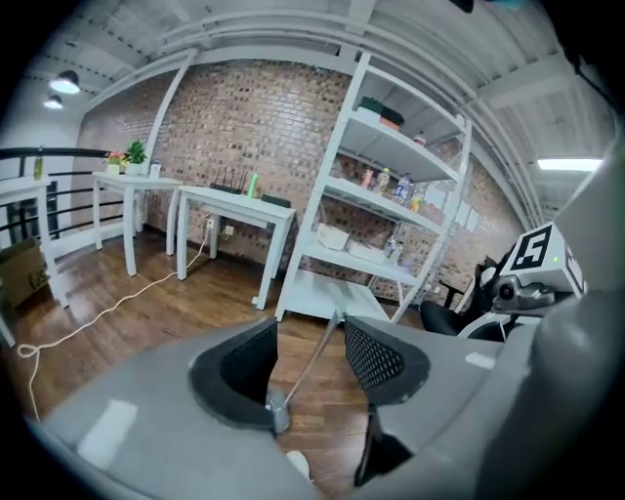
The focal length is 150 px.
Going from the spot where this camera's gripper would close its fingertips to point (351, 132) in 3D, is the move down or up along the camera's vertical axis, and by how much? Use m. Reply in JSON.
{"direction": "up", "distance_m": 0.841}

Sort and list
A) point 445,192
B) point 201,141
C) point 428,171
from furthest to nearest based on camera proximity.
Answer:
point 445,192, point 201,141, point 428,171

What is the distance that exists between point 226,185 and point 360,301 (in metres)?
1.76

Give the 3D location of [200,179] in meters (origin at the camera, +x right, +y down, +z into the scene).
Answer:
(-1.196, -0.725, 1.268)

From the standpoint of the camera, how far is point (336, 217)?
1.45 m

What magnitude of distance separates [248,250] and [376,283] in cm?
153.8

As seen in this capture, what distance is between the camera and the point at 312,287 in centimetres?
128.7

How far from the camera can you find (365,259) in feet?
3.29

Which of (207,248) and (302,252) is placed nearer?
(302,252)

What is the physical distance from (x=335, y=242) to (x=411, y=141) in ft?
2.69

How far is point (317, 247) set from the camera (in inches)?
36.07

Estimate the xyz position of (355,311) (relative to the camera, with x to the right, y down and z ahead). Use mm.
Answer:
(355, 528, 1127)

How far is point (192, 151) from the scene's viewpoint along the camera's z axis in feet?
3.85

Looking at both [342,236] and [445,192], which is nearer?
[342,236]

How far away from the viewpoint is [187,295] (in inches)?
34.15

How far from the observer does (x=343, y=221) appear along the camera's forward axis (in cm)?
146.0

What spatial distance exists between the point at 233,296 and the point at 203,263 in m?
0.59

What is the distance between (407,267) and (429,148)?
1.48 metres

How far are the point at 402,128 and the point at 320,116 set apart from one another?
0.81m

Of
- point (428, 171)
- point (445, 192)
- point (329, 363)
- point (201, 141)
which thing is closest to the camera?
point (329, 363)

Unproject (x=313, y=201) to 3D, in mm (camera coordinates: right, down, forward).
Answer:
(7, -247, 780)

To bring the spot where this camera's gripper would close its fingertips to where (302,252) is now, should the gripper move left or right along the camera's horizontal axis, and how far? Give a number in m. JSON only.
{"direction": "left", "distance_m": 0.070}

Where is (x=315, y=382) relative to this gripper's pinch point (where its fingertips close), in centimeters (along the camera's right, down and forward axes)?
(0.9, 69.4, 53.1)

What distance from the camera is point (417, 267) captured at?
164.8 cm

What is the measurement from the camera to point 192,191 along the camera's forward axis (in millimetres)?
770

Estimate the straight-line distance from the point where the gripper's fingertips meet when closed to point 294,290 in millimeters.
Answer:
1095

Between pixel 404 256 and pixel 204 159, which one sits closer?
pixel 204 159
